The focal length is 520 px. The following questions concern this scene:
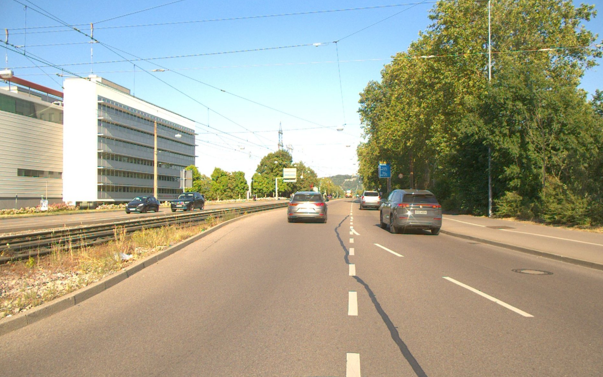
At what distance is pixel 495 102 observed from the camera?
86.7 ft

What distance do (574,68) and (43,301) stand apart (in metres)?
31.1

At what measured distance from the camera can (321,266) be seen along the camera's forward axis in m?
10.5

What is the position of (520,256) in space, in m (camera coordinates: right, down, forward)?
(5.42, 1.60, 12.77)

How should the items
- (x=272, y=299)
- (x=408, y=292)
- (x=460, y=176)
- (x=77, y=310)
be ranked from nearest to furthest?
(x=77, y=310), (x=272, y=299), (x=408, y=292), (x=460, y=176)

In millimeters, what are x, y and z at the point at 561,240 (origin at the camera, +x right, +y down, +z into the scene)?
(7609, 1454, 15126)

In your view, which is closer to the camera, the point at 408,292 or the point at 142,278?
the point at 408,292

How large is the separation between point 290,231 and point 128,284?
36.9ft

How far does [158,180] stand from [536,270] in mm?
67949

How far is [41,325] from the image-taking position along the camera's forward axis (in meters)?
5.80

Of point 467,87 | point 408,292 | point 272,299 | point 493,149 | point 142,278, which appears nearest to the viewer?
point 272,299

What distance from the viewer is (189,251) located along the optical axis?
12.4 m

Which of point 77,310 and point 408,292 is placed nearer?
point 77,310

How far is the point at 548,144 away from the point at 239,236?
19.3m

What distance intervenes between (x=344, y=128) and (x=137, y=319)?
4726 cm

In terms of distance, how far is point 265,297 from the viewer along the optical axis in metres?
7.44

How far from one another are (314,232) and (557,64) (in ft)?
66.8

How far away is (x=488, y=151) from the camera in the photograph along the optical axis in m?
31.2

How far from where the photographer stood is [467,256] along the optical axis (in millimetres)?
12596

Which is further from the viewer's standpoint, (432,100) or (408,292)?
(432,100)

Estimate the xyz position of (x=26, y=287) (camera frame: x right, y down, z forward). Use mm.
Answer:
(-3924, 1343, 7428)

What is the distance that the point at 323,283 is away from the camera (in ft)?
28.0

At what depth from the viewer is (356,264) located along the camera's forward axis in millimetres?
10844
